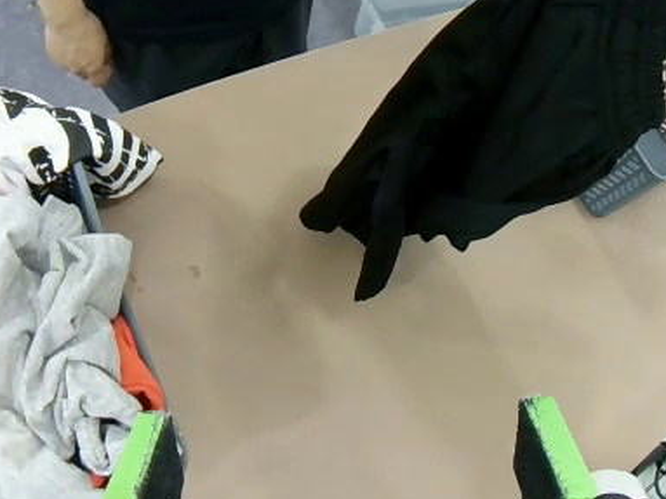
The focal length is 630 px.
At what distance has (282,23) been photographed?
2.894 feet

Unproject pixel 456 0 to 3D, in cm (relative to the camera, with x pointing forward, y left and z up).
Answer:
(193.5, -40.7, 81.8)

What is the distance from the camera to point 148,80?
840 millimetres

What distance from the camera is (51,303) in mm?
371

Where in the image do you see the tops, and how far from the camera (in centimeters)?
(0,303), 35.3 centimeters

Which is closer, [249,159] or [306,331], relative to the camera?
[306,331]

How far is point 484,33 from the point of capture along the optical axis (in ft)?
1.046

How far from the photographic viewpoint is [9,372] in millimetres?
358

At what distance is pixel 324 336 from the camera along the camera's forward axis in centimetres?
58.8

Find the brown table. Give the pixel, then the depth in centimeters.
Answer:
(364, 374), 58.4 centimeters

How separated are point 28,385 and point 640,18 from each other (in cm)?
40.0

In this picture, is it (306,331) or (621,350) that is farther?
(621,350)

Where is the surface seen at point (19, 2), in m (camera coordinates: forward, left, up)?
(1.630, 0.949, 0.732)

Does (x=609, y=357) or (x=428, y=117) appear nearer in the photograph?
(x=428, y=117)

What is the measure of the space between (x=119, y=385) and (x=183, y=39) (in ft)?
1.763

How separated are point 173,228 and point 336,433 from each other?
24.6 centimetres

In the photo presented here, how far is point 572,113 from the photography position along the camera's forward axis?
0.303m

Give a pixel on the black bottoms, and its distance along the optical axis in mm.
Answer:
[520,112], 320 mm

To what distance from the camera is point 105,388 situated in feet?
1.206

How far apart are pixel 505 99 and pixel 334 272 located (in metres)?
0.319
